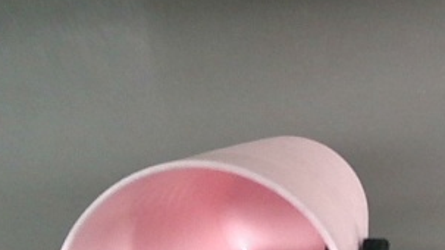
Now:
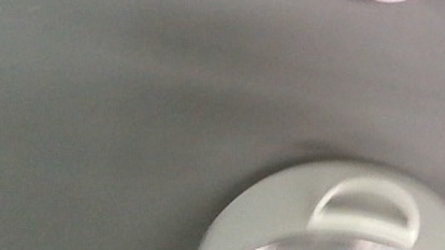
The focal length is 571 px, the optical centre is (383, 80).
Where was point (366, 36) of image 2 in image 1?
[370, 168]
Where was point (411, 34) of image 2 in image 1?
[405, 153]
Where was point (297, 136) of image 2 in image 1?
out of view
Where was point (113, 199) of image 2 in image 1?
out of view
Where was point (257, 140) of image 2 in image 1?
out of view
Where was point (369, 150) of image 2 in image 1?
out of view
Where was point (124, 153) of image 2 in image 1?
out of view
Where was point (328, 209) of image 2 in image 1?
out of view
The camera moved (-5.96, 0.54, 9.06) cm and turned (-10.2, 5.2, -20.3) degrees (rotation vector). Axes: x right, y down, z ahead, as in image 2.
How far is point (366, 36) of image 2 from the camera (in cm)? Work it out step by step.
Match in image 1: (370, 168)
Lens distortion: small
Corrected for the turn = (370, 168) rotated by (10.2, -5.2, 20.3) degrees = (307, 49)
Disparity in x = 307 − 366 = -59 px
Pixels from centre = 307 − 383 = -76 px
Depth = (focal length × move right − pixels from centre × move ahead) / disparity = (571 × (-5.96) − (-76) × 9.06) / (-59) = (-3403.16 − (-688.56)) / (-59) = -2714.6 / (-59) = 46.0 cm
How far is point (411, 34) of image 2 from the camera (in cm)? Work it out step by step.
Match in image 1: (405, 153)
Lens distortion: small
Corrected for the turn = (405, 153) rotated by (10.2, -5.2, 20.3) degrees = (345, 47)
Disparity in x = 345 − 411 = -66 px
Pixels from centre = 345 − 383 = -38 px
Depth = (focal length × move right − pixels from centre × move ahead) / disparity = (571 × (-5.96) − (-38) × 9.06) / (-66) = (-3403.16 − (-344.28)) / (-66) = -3058.88 / (-66) = 46.3 cm
